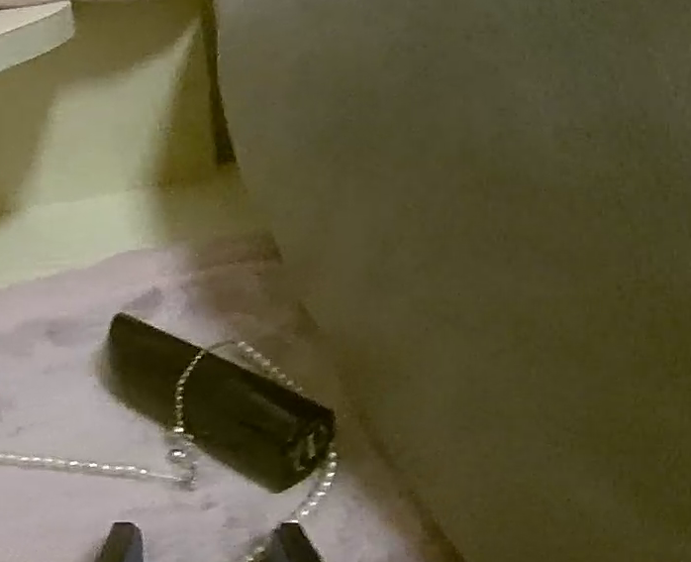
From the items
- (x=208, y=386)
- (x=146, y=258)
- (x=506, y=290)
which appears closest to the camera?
(x=506, y=290)

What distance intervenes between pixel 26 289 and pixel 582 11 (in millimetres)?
215

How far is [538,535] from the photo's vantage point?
0.13m

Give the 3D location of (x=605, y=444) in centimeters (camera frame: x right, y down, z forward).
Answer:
(4.5, 2.6, 11.8)

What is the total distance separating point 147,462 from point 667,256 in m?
0.14

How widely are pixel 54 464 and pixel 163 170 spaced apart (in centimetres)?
18.8

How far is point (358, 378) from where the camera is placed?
7.80 inches

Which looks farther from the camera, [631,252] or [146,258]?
[146,258]

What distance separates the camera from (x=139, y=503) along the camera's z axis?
0.17 metres

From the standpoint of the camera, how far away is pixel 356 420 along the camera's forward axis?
0.20 m

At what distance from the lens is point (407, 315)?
0.17 m

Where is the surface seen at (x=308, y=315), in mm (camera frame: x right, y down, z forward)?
(-12, 11, 240)

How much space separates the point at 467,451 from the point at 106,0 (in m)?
0.22

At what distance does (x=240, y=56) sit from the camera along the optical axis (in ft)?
0.82

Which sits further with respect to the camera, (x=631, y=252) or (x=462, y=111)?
(x=462, y=111)

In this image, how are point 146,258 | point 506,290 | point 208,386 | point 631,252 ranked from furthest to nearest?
point 146,258, point 208,386, point 506,290, point 631,252

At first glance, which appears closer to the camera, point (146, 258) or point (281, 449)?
point (281, 449)

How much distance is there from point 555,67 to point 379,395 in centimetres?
9.8

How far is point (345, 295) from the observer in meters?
0.20

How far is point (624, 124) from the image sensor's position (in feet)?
0.36

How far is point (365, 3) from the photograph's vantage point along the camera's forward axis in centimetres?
17.0

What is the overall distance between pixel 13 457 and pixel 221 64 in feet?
0.54

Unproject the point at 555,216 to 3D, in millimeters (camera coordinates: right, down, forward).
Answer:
(36, -11, 123)
